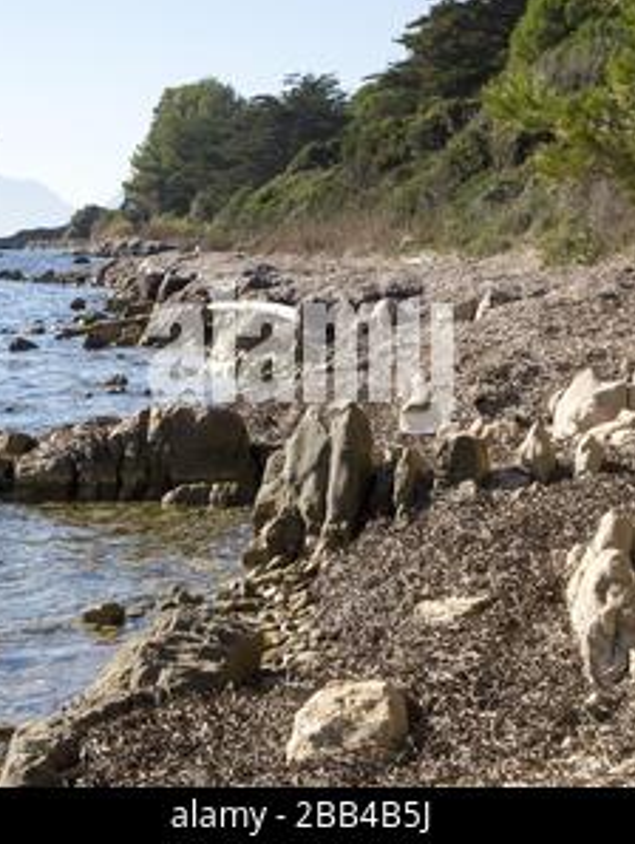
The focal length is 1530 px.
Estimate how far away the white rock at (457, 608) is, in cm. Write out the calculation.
Edge pixels: (414, 615), (491, 602)
True size ~ 40.4 cm
Apparent size = sqrt((491 - 414)**2 + (615 - 602)**2) = 78 px
Distance = focal length * true size / apparent size = 1530 * 40.4 / 78 = 792.5 cm
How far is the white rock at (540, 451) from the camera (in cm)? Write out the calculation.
Edge pixels: (538, 420), (538, 480)
True size ~ 39.4 cm
Apparent size = 480 - 420 = 60 px
Distance = focal length * true size / apparent size = 1530 * 39.4 / 60 = 1004.7 cm
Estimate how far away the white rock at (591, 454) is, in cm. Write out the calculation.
Edge pixels: (587, 432), (587, 476)
True size ~ 27.9 cm
Apparent size = 476 - 432 = 44 px
Distance = focal length * true size / apparent size = 1530 * 27.9 / 44 = 970.2 cm
